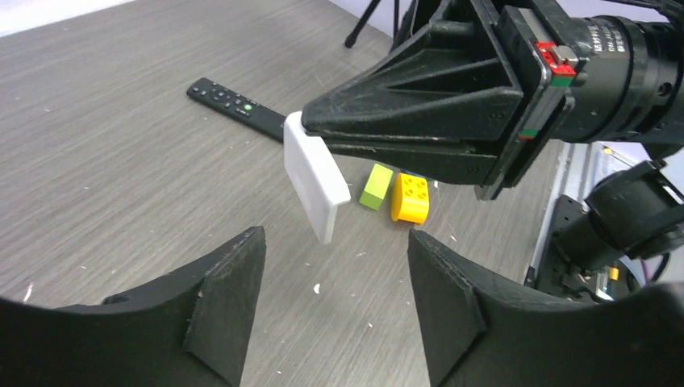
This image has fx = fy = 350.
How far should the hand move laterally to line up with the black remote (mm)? 165 millimeters left
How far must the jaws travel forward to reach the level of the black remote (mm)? 309 millimeters
